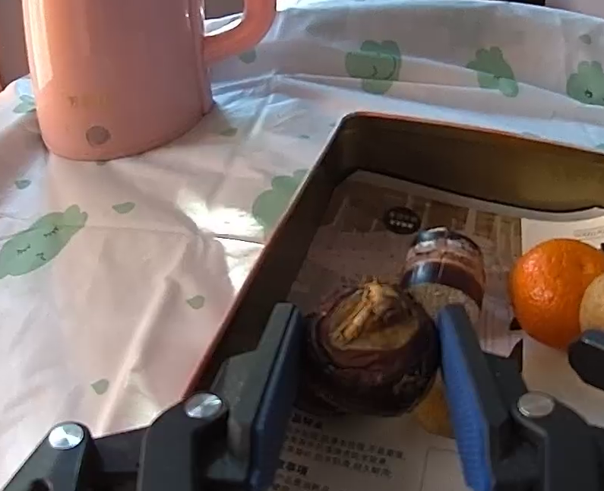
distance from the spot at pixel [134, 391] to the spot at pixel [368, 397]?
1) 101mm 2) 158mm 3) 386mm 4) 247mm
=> 1
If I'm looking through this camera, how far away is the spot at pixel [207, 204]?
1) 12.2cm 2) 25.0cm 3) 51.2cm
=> 2
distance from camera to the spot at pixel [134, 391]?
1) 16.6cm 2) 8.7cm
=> 1
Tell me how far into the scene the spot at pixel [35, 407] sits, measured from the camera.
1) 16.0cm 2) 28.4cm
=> 1
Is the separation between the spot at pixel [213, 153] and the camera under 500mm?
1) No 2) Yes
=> 2
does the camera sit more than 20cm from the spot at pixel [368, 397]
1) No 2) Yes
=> 1
